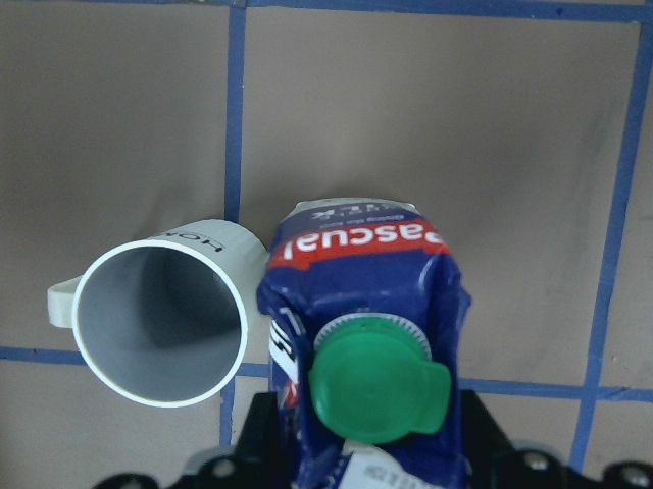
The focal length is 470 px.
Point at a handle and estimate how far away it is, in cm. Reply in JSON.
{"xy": [62, 292], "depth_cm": 23.6}
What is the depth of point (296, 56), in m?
0.287
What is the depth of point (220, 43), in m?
0.287
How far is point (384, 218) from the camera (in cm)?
14.5
